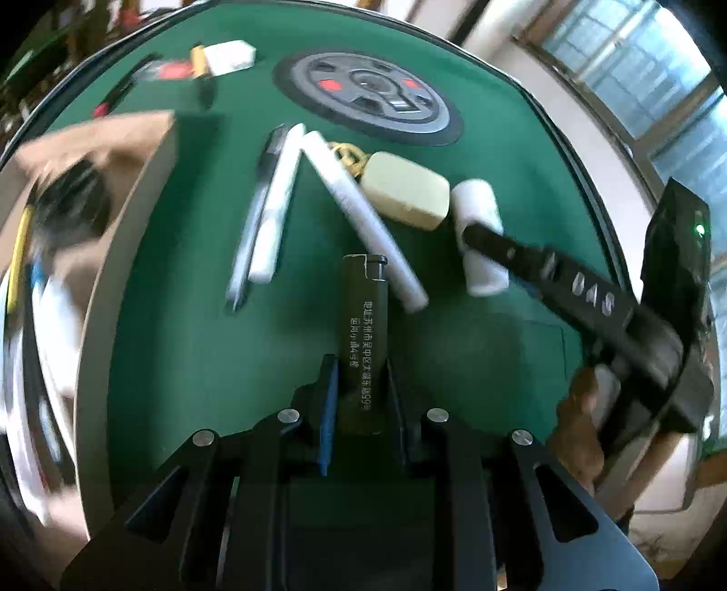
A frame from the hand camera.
**Question:** How broad is the white marker located at 364,218?
**Answer:** approximately 17 mm

**Question:** In terms of depth, which comes first from the camera: the white marker located at 364,218 or the cardboard box located at 127,218?
**Answer:** the cardboard box

**Question:** Can you estimate how far the cardboard box located at 127,218 is from the beige case located at 405,189?
**Answer:** approximately 164 mm

**Question:** Compare the beige case located at 405,189 with the dark olive stick located at 364,337: which one is closer to the camera?
**Answer:** the dark olive stick

**Question:** What is the true 3D distance from the dark olive stick located at 364,337 to the white marker located at 364,218?
**Answer:** approximately 78 mm

